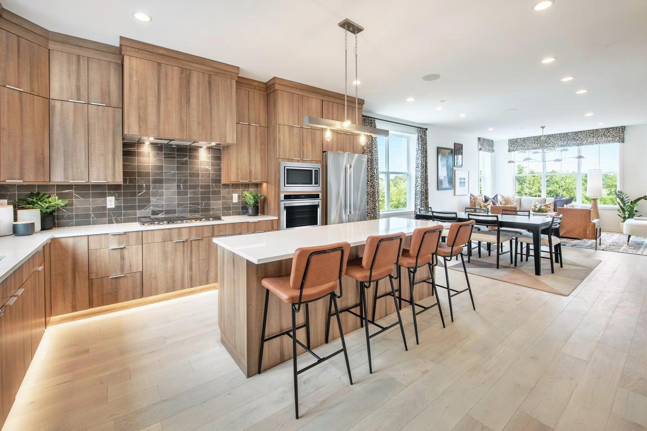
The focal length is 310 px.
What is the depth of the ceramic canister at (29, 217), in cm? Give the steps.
Edge pixels: (17, 220), (41, 220)
True size ~ 22.5 cm
Apparent size = 41 - 17 = 24 px
Depth = focal length * true size / apparent size = 310 * 22.5 / 24 = 290.6 cm
